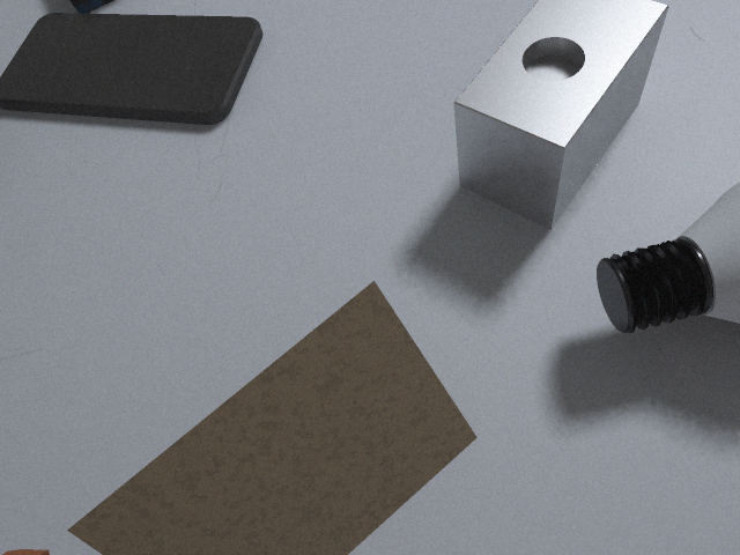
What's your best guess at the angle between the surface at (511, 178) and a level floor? Roughly 90 deg
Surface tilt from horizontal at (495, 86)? Roughly 0 deg
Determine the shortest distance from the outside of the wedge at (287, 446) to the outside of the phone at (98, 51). Roughly 15.4 centimetres
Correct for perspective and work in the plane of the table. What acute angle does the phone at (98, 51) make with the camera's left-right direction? Roughly 14 deg
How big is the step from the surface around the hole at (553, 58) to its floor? Roughly 0.8 centimetres
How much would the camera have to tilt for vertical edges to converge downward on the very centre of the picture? Roughly 29 deg
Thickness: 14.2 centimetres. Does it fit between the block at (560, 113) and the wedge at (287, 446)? No
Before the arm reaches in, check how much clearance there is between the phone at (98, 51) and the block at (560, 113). Roughly 12.3 centimetres
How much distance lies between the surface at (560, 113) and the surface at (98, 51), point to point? Roughly 25.5 centimetres
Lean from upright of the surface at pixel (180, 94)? Roughly 90 deg
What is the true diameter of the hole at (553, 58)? Roughly 2.1 centimetres
